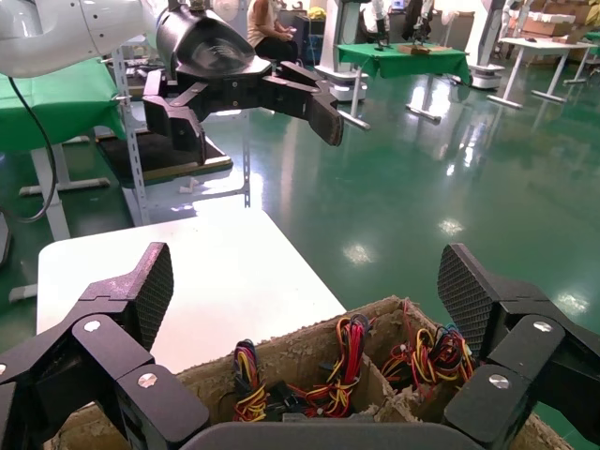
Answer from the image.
Is it the case that the point at [235, 374] lies farther from the camera than the point at [201, 315]?
(a) No (b) Yes
(a) No
depth of the point at [250, 378]
(a) 770 millimetres (b) 1560 millimetres (c) 380 millimetres (d) 188 millimetres
(c) 380 millimetres
Is the point at [257, 356] farther from the camera than the point at [10, 331]?
(a) Yes (b) No
(b) No
Measure the straight-line distance from the point at [257, 356] to the point at [235, 374].
(a) 43 millimetres (b) 28 millimetres
(b) 28 millimetres
Quick one: depth of the point at [10, 307]?
(a) 3472 millimetres (b) 358 millimetres (c) 1628 millimetres (d) 763 millimetres
(c) 1628 millimetres
Let me know the depth of the point at [451, 387].
(a) 226 millimetres (b) 725 millimetres (c) 126 millimetres (d) 404 millimetres
(d) 404 millimetres
